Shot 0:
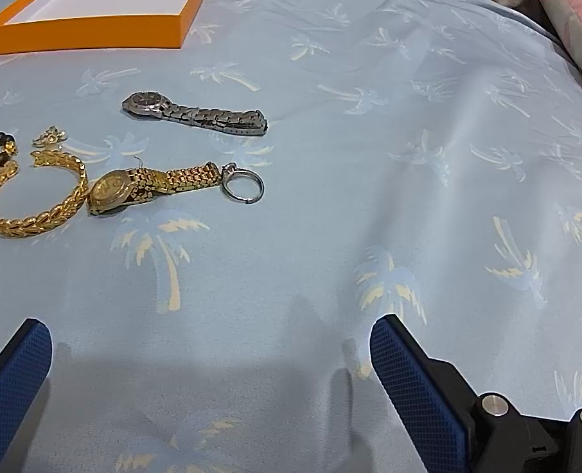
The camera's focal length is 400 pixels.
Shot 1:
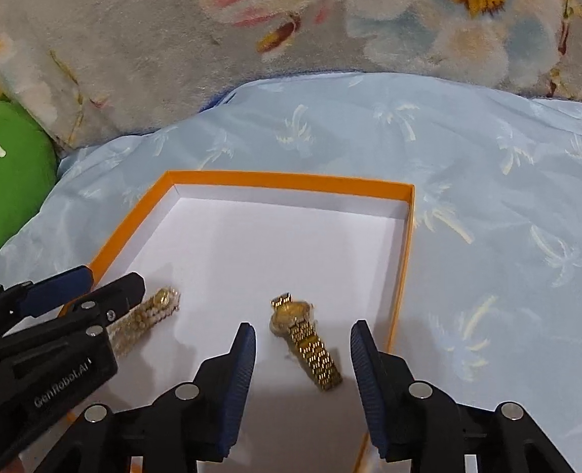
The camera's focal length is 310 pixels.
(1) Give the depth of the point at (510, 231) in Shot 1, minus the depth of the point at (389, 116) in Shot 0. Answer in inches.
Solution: -3.5
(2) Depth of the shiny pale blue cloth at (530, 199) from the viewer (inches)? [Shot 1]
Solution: 7.1
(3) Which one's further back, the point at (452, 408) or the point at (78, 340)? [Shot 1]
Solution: point at (78, 340)
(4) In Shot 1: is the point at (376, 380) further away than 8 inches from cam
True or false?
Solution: False
